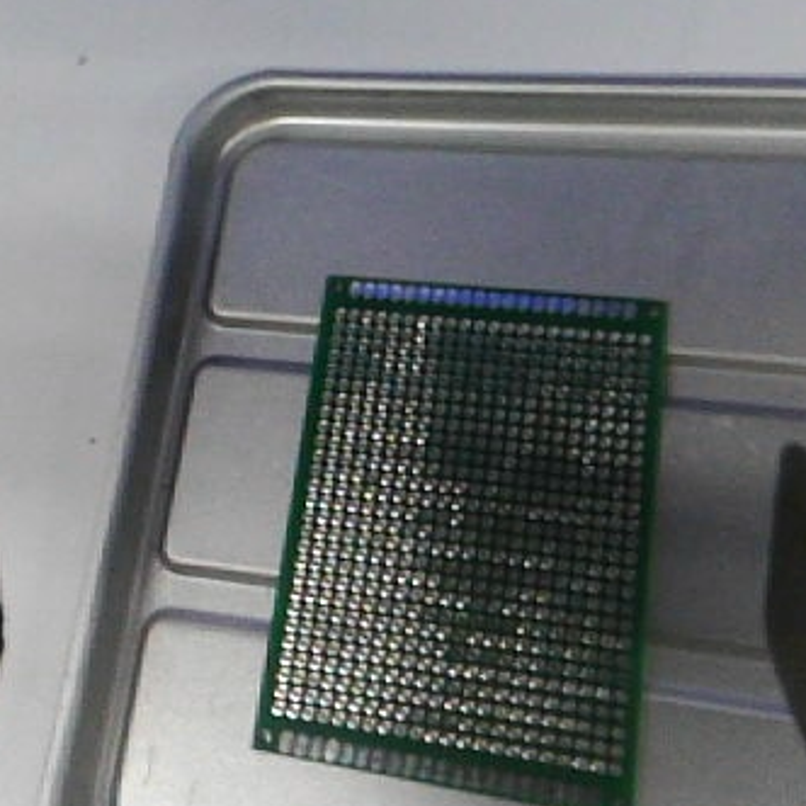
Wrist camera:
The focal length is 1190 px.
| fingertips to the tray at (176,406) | 10.2 cm. |
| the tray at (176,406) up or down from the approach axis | Down. |
